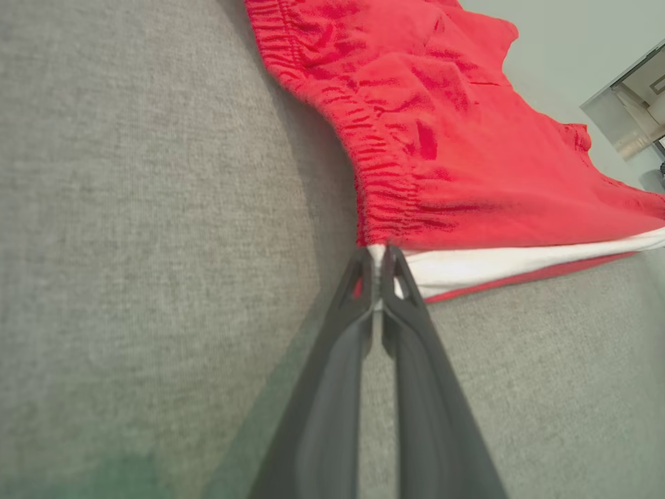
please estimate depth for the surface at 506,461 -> 12.2 cm
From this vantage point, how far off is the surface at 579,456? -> 14.2 cm
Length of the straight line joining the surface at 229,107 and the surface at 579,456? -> 21.3 cm
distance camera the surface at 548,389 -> 14.6 cm
